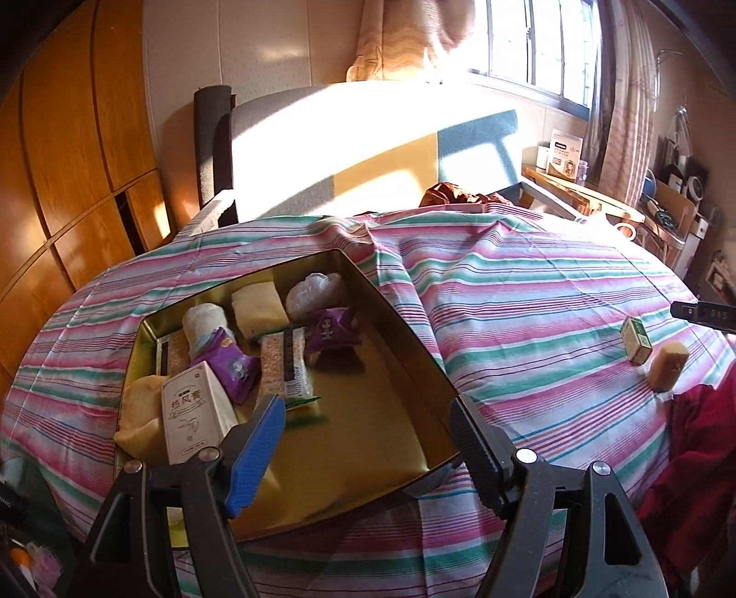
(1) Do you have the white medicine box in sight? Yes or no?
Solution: Yes.
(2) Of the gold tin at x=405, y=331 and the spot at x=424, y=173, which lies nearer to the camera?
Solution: The gold tin at x=405, y=331 is closer to the camera.
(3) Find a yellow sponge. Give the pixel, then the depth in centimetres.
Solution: x=257, y=306, 29.7 cm
